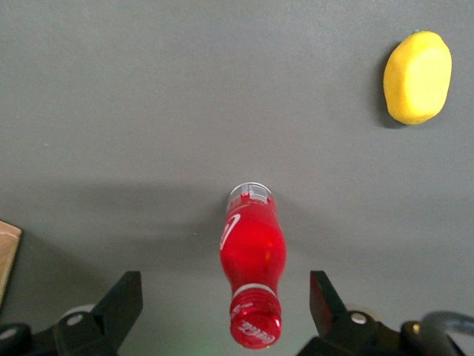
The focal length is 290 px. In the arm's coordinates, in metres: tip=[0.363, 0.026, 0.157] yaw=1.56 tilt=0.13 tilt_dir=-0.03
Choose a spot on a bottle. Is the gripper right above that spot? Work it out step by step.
Bottle: pixel (252, 249)
Where the gripper would land: (226, 237)
Offset right in the picture ~ 0.017 m
Offset up in the picture ~ -0.001 m
Picture right, in the arm's axes = (cos(yaw), sin(yaw)) = (cos(1.56), sin(1.56)) = (0.011, 1.000)
Picture up, in the arm's axes = (-sin(yaw), cos(yaw)) = (-1.000, 0.011)
Move = offset right * picture right + offset up * picture up = 0.017 * (0.011, 1.000) + (-0.001) * (-1.000, 0.011) = (0.001, 0.017) m
New position = tip + move = (0.363, 0.026) + (0.001, 0.017) = (0.364, 0.043) m
Distance to move = sqrt(0.001**2 + 0.017**2) = 0.017 m
Lined up (within 0.02 m)? 0.017 < 0.02, so yes
